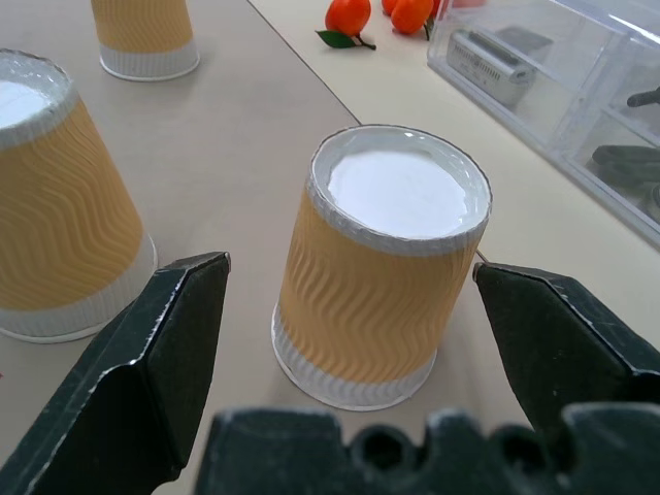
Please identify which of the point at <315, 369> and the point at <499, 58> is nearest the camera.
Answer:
point at <315, 369>
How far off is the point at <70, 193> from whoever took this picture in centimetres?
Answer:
13.1
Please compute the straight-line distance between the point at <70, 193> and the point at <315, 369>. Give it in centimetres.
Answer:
10.1
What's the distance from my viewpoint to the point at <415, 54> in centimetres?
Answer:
38.7
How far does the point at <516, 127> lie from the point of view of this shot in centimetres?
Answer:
30.0
